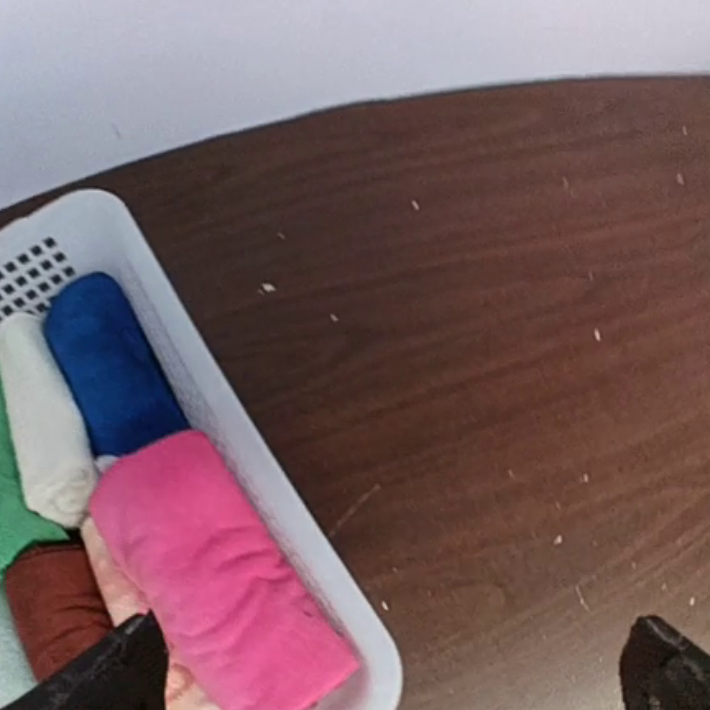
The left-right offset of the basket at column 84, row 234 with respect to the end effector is 8 inches to the left.
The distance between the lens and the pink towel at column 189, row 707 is 9 inches.
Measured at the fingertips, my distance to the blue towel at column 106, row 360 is 11 inches.
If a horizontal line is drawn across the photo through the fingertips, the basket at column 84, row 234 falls above it.
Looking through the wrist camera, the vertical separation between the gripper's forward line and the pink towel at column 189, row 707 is 6 inches down.
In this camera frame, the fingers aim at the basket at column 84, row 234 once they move up.
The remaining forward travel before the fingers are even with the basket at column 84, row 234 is 10 inches.
